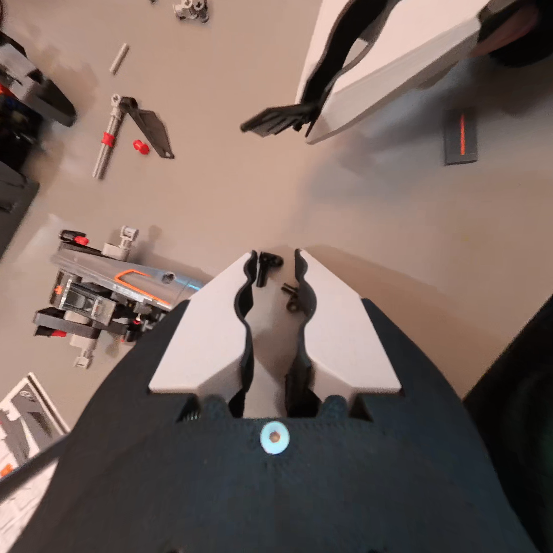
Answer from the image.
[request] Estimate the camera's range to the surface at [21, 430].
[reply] Close to 0.186 m.
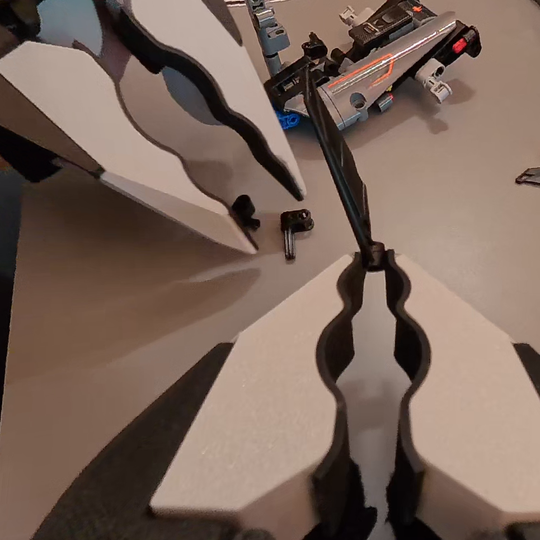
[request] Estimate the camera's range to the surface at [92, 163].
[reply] Close to 0.176 m.
